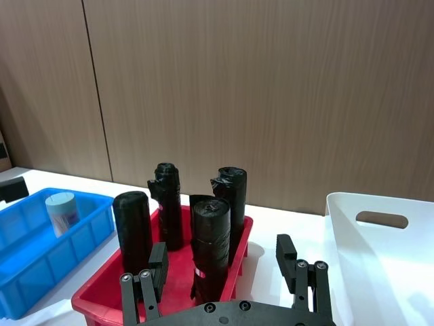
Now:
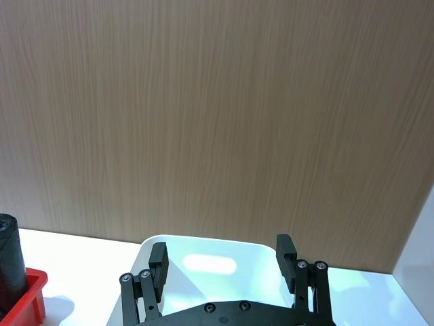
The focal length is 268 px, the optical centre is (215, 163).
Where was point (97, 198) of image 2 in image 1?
[263, 171]
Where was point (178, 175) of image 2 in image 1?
[338, 149]
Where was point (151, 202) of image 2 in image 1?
[310, 174]
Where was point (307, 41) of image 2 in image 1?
out of view
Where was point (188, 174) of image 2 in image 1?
[348, 147]
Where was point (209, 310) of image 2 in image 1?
on the gripper
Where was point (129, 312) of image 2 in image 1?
on the gripper
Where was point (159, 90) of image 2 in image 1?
[330, 75]
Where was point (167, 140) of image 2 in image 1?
[331, 118]
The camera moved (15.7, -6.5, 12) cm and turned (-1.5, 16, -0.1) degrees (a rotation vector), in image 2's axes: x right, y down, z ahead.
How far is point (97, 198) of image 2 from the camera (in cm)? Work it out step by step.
In image 1: (263, 171)
Lens distortion: small
Without the rotation = (263, 171) rotated by (1.5, -16, 0.1) degrees = (188, 164)
Shift in x = 188 - 97 = 91 px
Pixels from centre = 188 - 215 = -27 px
Depth = (focal length * move right - pixels from centre * move ahead) / shift = (268 * 15.7 - (-27) * 12) / 91 = (4207.6 - (-324)) / 91 = 4531.6 / 91 = 49.8 cm
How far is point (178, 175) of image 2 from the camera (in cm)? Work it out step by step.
In image 1: (338, 149)
Lens distortion: small
Without the rotation = (338, 149) rotated by (1.5, -16, 0.1) degrees = (256, 143)
Shift in x = 256 - 178 = 78 px
Pixels from centre = 256 - 215 = 41 px
Depth = (focal length * move right - pixels from centre * move ahead) / shift = (268 * 15.7 - 41 * 12) / 78 = (4207.6 - 492) / 78 = 3715.6 / 78 = 47.6 cm
